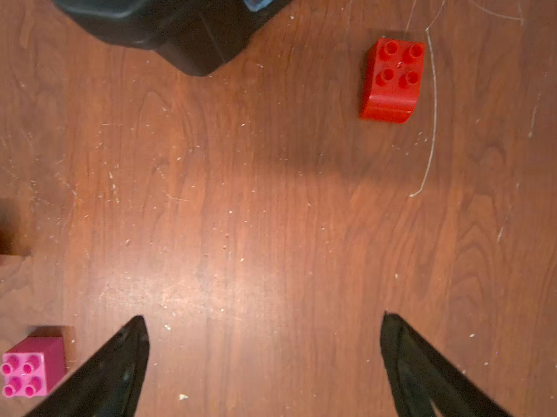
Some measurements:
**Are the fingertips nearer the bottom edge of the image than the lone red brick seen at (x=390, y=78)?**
yep

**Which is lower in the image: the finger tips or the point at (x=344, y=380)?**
the point at (x=344, y=380)

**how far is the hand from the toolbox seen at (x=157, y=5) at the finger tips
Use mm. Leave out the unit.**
115

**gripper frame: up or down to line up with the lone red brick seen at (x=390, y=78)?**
up

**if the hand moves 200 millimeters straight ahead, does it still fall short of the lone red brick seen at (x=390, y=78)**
nope

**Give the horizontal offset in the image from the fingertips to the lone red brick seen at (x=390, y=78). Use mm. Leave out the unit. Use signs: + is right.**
83

